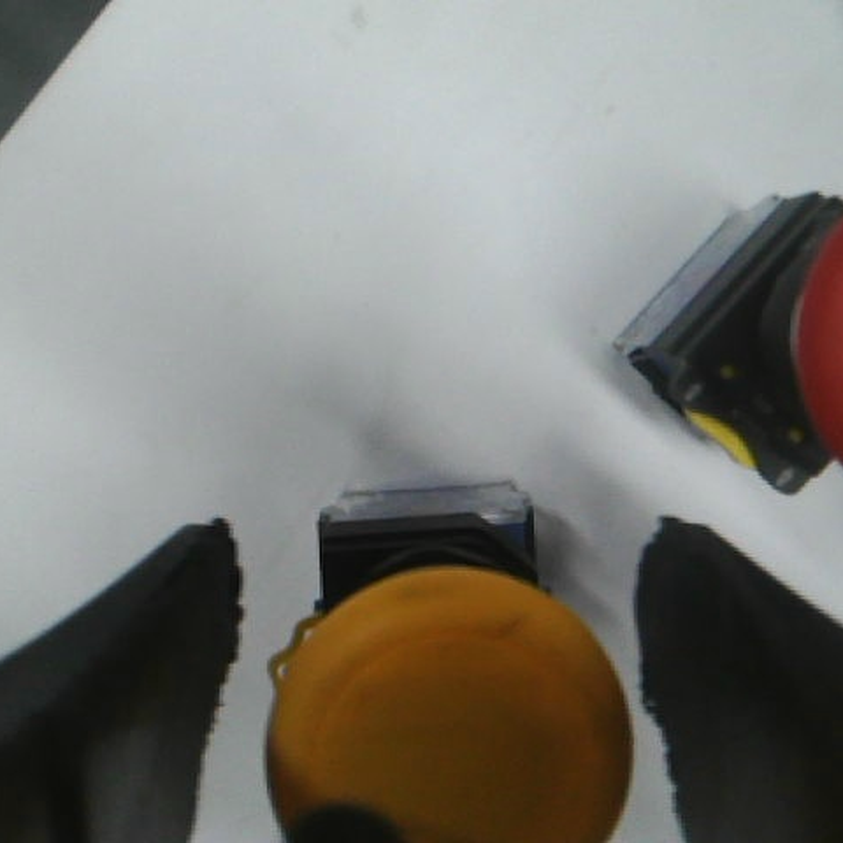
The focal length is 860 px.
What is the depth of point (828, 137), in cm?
16.0
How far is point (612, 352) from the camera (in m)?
0.161
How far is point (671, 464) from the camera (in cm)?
16.3
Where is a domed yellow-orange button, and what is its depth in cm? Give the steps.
Position in the image: (452, 703)
Edges: (276, 705), (626, 705)
Apparent size = 626 − 276 = 350 px
True size ≈ 3.6 cm
Distance from the camera = focal length × true size / apparent size = 860 × 3.6 / 350 = 8.8 cm
